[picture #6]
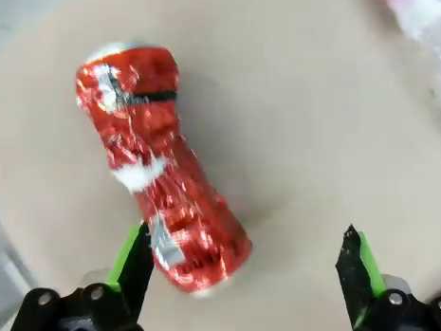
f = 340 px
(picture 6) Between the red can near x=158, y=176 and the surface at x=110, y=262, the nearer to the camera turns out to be the red can near x=158, y=176.
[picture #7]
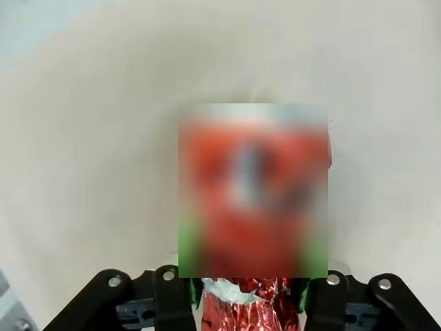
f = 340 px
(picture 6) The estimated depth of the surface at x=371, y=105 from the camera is 7.9 inches.
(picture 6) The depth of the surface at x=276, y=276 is 8.9 inches.
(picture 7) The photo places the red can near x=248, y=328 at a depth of 4.6 inches.
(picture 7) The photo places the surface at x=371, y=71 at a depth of 5.5 inches.
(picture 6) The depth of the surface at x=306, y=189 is 8.4 inches.
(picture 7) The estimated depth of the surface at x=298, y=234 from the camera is 4.1 inches.
